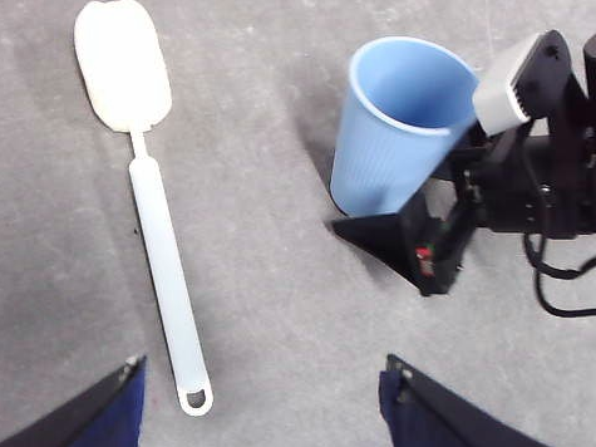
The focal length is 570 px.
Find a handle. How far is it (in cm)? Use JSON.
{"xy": [195, 392], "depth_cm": 33.6}
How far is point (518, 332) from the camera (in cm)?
42.6
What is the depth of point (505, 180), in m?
0.32
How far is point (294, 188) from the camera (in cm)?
42.5
